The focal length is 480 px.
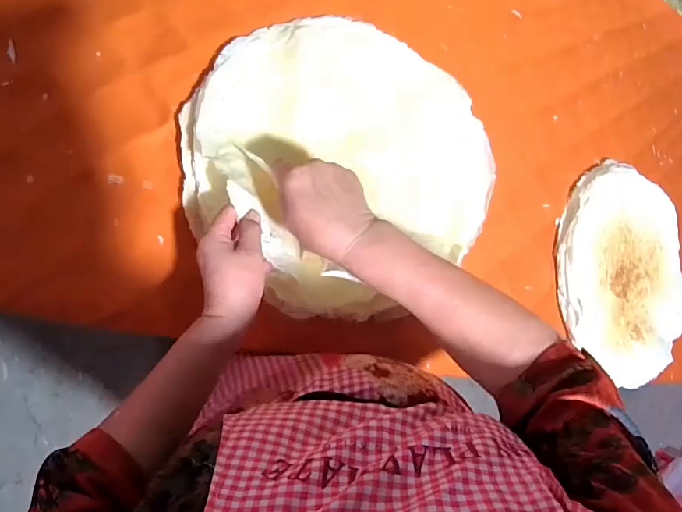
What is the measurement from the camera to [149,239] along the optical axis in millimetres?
512

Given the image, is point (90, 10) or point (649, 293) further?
point (649, 293)

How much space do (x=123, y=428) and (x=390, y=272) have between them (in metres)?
0.262

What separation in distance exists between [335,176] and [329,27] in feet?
0.873

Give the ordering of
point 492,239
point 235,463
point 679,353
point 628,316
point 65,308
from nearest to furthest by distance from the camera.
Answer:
point 235,463, point 65,308, point 492,239, point 628,316, point 679,353

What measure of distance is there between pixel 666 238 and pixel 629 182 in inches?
6.56

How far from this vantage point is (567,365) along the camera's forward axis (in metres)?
0.353

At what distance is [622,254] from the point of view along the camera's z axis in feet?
2.500

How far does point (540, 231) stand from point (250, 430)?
57.5 cm

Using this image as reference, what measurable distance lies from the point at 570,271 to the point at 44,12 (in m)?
0.857

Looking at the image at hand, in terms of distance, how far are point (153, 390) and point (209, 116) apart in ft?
0.975

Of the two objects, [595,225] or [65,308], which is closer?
[65,308]

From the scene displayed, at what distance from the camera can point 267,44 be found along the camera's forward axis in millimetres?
556

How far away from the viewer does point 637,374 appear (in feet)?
2.396

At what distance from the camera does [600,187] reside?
2.435 feet

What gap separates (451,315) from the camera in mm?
392

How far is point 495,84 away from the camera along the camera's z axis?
27.96 inches

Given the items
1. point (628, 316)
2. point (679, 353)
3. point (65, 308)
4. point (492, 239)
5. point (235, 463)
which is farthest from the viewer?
point (679, 353)

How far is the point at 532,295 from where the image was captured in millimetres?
696

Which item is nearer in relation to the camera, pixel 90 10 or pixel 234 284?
pixel 234 284

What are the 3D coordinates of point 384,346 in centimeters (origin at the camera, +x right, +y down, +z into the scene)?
(6.0, 12.1, 63.9)

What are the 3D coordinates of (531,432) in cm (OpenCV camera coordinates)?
(15.1, 13.4, 33.3)

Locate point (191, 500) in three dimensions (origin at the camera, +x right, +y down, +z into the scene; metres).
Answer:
(-0.089, 0.151, 0.257)
